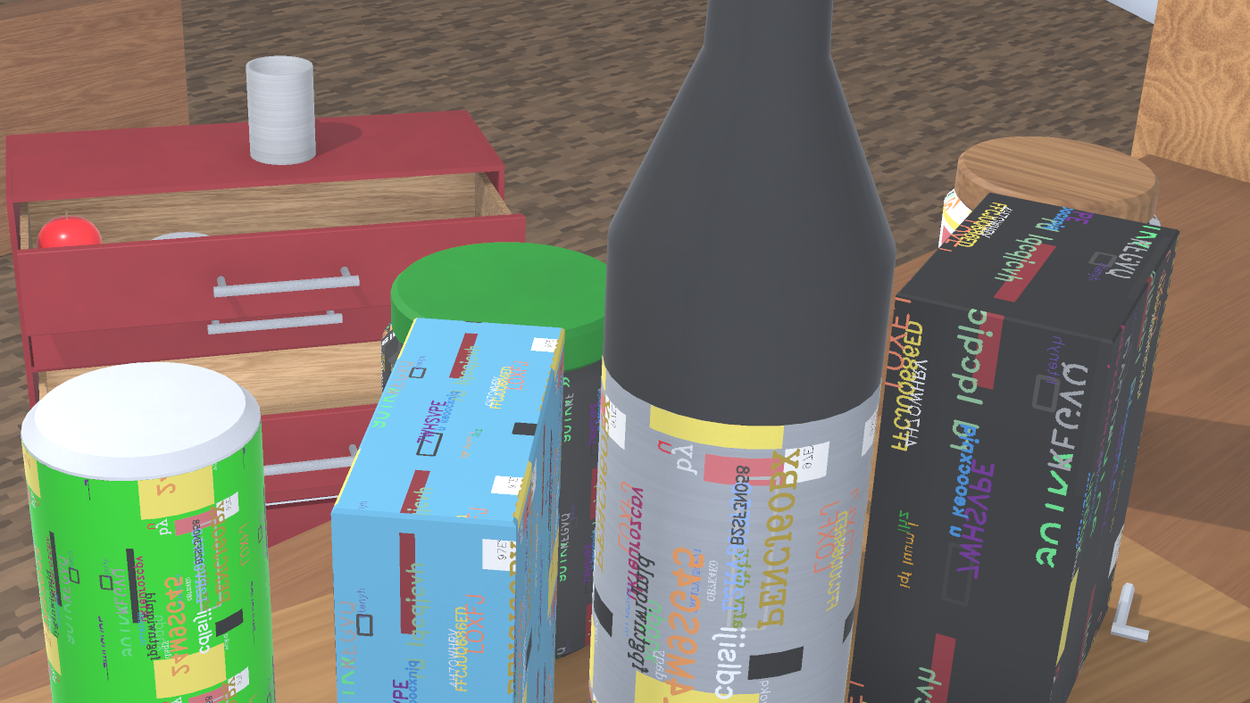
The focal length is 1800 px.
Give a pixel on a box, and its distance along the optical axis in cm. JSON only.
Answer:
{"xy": [1007, 453], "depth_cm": 53.8}

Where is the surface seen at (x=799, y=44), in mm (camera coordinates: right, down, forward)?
(42, -75, 437)

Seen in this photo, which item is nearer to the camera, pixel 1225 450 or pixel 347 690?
pixel 347 690

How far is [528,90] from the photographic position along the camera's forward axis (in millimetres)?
3958

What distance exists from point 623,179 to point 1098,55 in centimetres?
152.9

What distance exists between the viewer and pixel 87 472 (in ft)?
1.586

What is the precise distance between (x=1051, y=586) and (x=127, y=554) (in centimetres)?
27.3

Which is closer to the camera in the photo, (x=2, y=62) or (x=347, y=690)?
(x=347, y=690)

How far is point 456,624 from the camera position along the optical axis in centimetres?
36.8

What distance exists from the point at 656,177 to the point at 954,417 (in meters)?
0.142

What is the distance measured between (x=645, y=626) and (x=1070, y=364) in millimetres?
145

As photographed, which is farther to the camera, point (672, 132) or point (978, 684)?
point (978, 684)

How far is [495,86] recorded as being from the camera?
3.977 meters

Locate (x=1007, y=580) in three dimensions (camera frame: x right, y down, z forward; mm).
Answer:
(118, 71, 555)

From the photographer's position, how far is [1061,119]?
12.913ft

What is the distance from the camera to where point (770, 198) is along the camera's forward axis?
440mm

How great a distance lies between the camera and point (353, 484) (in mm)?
367

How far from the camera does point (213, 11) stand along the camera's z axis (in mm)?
4420
